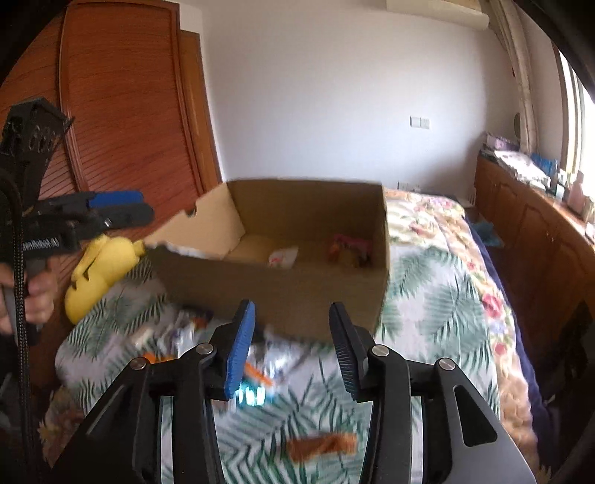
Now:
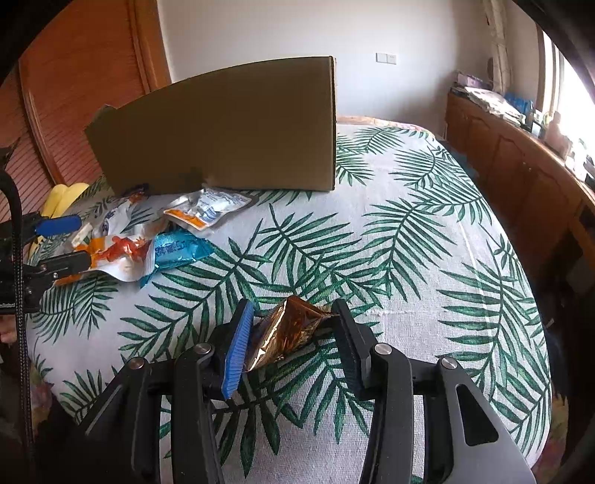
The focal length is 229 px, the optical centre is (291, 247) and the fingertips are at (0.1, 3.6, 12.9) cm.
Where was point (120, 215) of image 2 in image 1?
[186, 339]
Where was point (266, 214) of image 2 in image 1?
[316, 368]
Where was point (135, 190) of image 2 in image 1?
[197, 310]
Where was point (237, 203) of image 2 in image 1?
[293, 357]
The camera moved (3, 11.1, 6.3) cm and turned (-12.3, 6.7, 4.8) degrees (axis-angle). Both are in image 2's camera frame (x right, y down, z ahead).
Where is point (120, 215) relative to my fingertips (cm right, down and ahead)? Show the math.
Same point in image 1: (186, 339)
Lens distortion: too large to triangulate
Depth by eye ~ 20.1 cm
Right of the camera ~ -19.1 cm
Down from the camera ~ -3.6 cm
From the fingertips = (right, down, depth) - fingertips = (-19.1, -3.6, 20.1) - (0.1, 3.6, 12.9) = (-19.2, -7.2, 7.2) cm
Between the fingers? no
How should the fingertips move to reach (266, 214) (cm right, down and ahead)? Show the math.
Same point in image 1: (316, 368)
Lens distortion: too large to triangulate
Depth by eye ~ 19.3 cm
Right of the camera = (x - centre x) * depth / focal length = (266 - 291) * 19.3 / 229 = -2.1 cm
Down from the camera = (y - centre y) * depth / focal length = (214 - 247) * 19.3 / 229 = -2.8 cm
From the fingertips = (right, down, depth) - fingertips = (-2.1, -2.8, 19.3) - (0.1, 3.6, 12.9) = (-2.2, -6.4, 6.4) cm
Between the fingers? no
